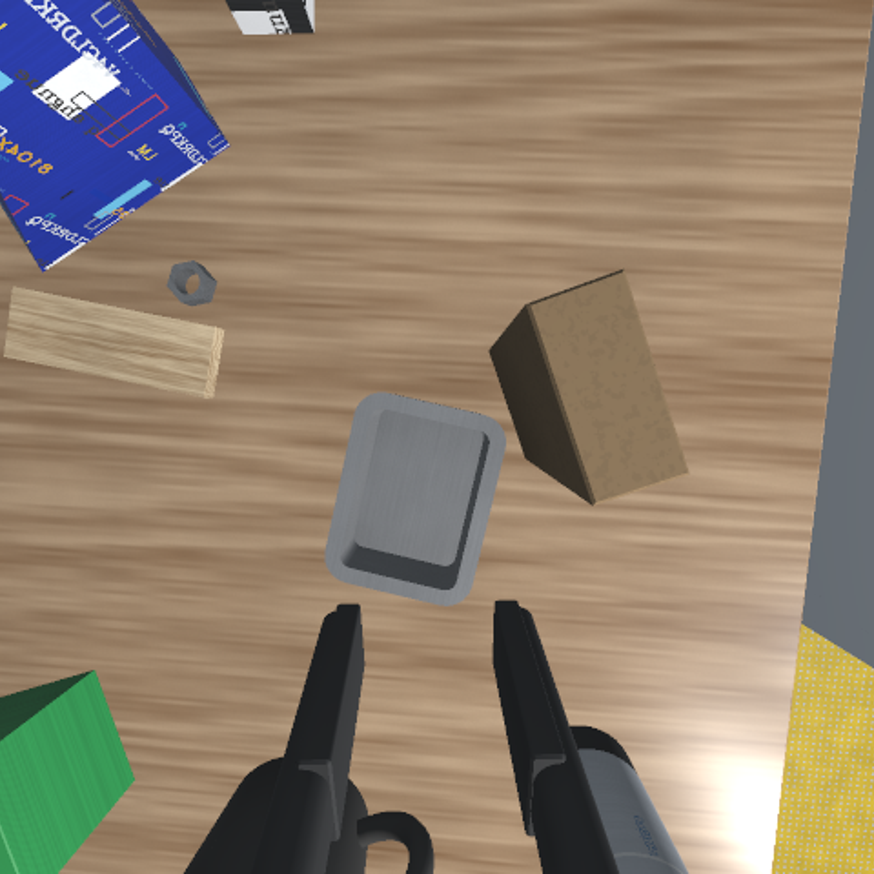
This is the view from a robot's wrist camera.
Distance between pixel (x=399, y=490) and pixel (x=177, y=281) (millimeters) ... 131 millimeters
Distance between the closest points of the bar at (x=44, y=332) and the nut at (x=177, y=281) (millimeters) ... 7 millimeters
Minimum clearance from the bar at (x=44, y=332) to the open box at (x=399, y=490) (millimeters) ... 70 millimeters
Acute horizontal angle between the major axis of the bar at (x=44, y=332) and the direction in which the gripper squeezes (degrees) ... 13 degrees
